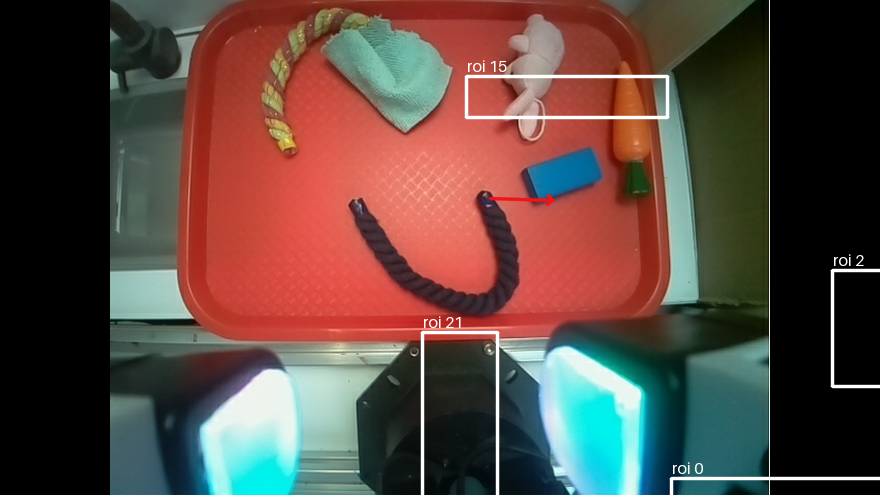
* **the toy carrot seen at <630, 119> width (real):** 29 millimetres
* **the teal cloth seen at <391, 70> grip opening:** 65 millimetres
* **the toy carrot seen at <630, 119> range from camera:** 280 millimetres
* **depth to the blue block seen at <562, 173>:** 283 millimetres
